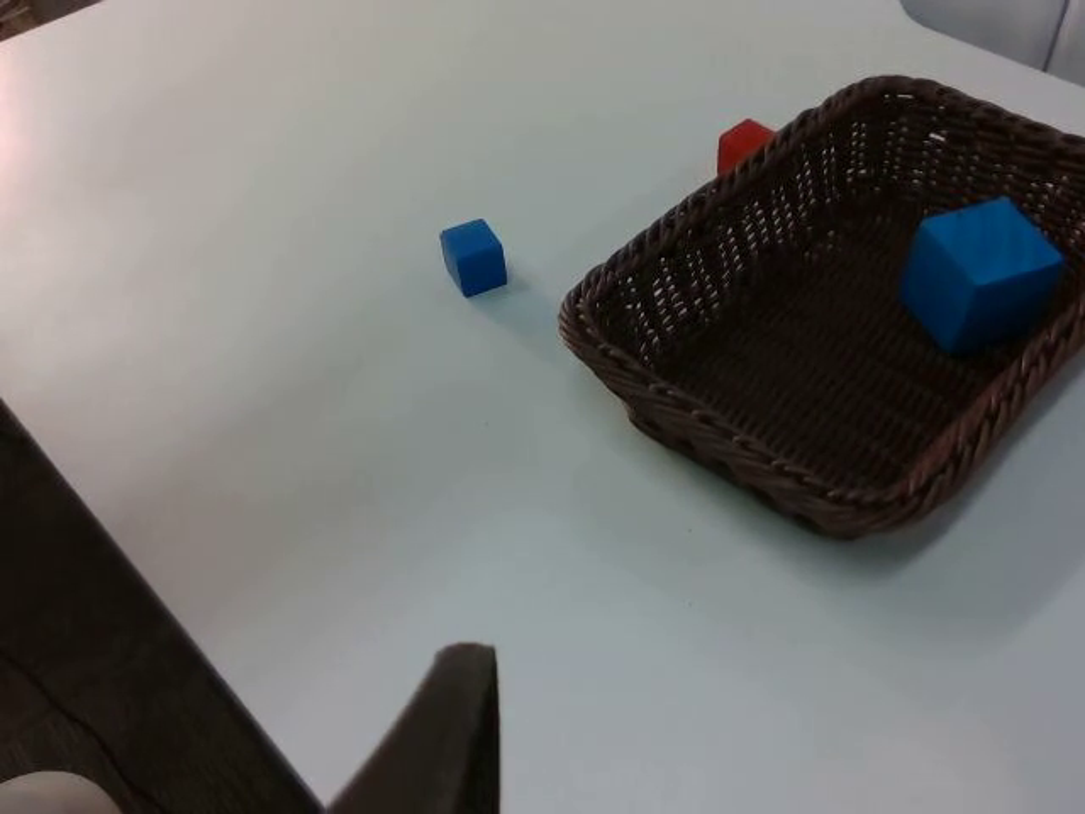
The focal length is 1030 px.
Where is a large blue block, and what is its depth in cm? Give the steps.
Position in the image: (980, 272)
Edges: (927, 219), (1027, 329)
Size in the image = sqrt((1027 - 927)^2 + (329 - 219)^2) = 149 px
Physical size: about 7.4 cm
Distance from the camera = focal length * physical size / size in the image = 1030 * 7.4 / 149 = 51.2 cm
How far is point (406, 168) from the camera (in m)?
0.680
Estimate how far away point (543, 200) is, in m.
0.648
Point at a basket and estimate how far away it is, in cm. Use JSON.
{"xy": [751, 334], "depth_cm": 53.8}
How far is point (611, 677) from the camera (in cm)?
42.4
